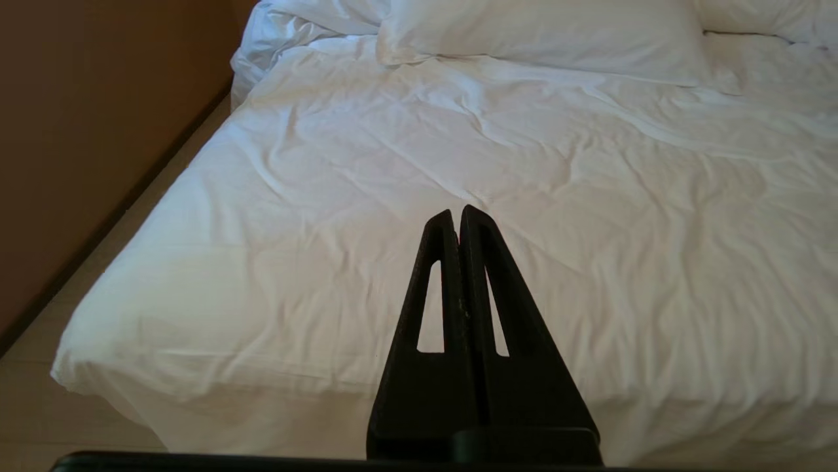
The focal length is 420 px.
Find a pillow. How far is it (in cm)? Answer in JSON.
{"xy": [636, 38], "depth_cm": 90.3}
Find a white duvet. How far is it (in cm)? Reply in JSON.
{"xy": [653, 187], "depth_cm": 64.1}
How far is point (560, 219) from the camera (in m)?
0.59
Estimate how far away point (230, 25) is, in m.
2.31
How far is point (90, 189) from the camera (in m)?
1.41
